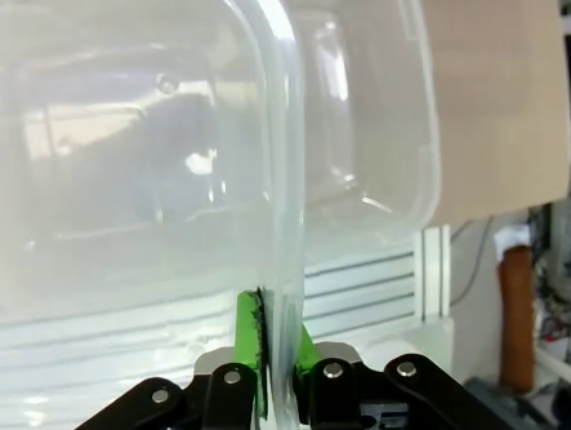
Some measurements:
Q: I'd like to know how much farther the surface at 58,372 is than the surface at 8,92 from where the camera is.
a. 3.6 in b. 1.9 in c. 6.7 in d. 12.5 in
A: a. 3.6 in
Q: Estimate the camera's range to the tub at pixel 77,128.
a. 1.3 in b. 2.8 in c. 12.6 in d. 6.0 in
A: c. 12.6 in
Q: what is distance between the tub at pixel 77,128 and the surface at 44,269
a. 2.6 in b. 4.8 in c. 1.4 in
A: b. 4.8 in
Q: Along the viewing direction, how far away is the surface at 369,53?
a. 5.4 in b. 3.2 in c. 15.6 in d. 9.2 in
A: c. 15.6 in
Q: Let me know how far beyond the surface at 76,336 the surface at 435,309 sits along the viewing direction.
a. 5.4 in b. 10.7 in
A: b. 10.7 in
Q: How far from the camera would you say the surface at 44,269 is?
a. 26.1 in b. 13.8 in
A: b. 13.8 in
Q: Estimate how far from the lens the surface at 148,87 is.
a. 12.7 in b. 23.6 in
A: a. 12.7 in
